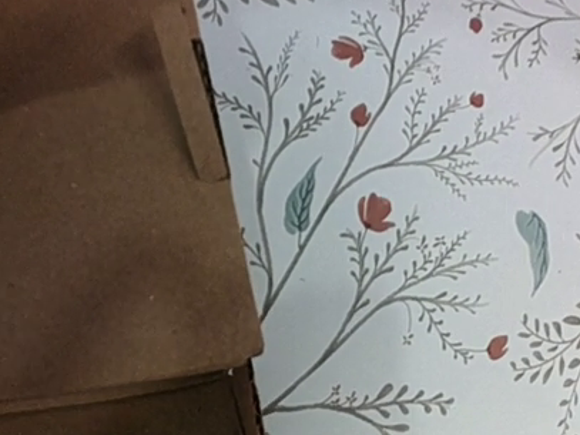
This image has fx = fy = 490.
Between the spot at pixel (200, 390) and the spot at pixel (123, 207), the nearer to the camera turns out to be the spot at pixel (123, 207).
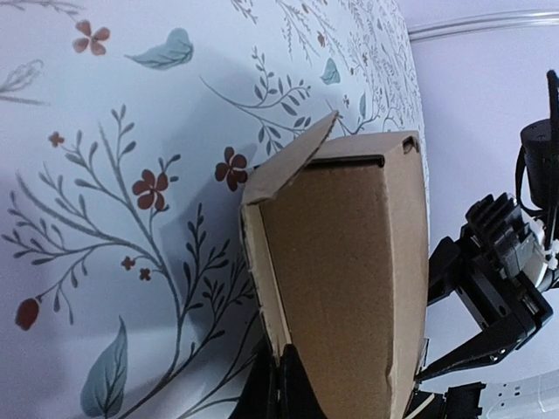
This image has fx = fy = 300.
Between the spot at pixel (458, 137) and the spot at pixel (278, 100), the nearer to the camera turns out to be the spot at pixel (278, 100).
